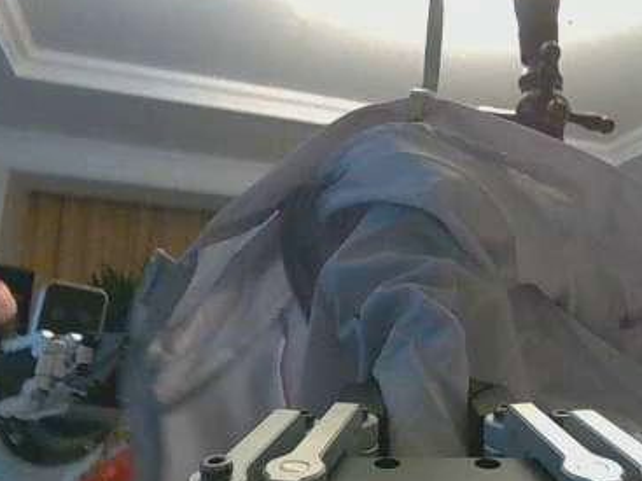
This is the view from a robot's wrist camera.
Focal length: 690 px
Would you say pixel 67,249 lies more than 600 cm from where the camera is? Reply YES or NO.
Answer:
NO.
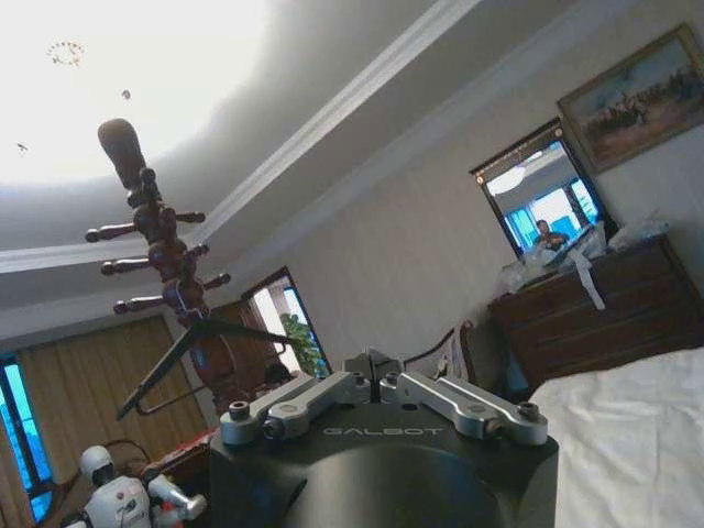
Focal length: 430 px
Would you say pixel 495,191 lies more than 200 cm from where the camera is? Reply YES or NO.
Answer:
YES.
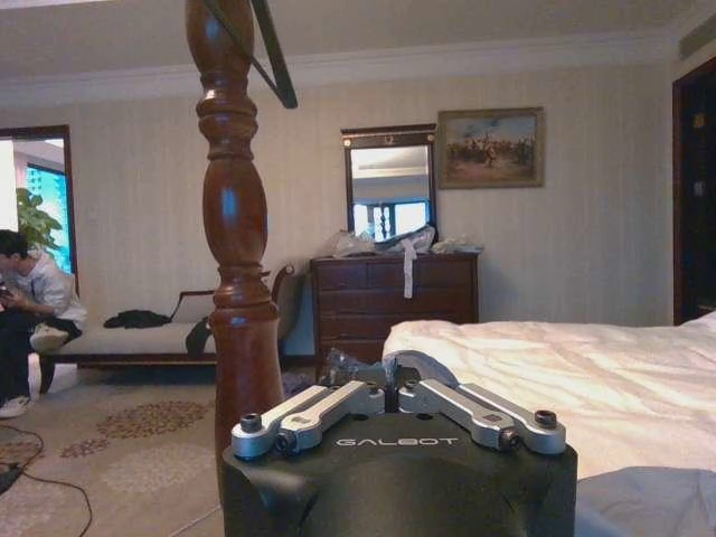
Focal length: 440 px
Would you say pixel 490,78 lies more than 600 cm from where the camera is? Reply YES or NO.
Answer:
NO.
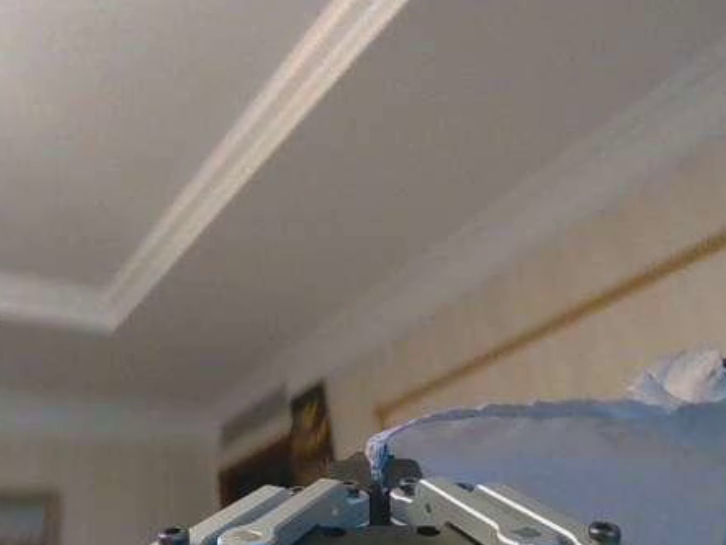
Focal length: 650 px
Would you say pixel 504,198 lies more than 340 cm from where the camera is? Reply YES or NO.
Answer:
NO.
